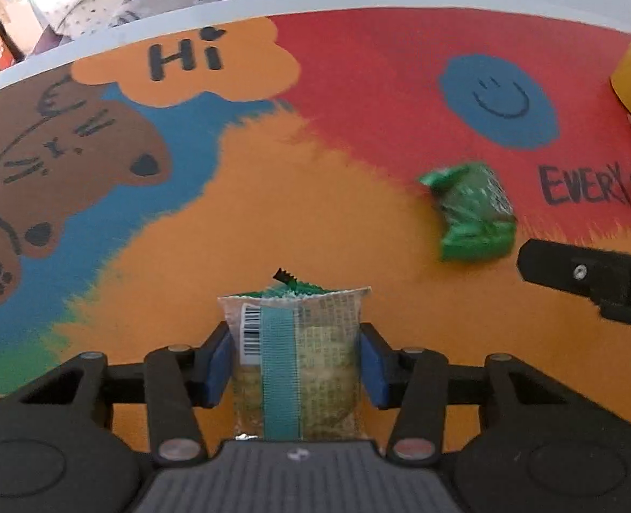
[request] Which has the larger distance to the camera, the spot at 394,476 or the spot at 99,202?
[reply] The spot at 99,202
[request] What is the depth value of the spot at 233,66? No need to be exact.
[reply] Around 24 centimeters
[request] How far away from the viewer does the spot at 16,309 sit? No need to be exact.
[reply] Around 17 centimeters
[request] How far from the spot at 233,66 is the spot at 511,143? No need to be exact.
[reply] Around 19 centimeters
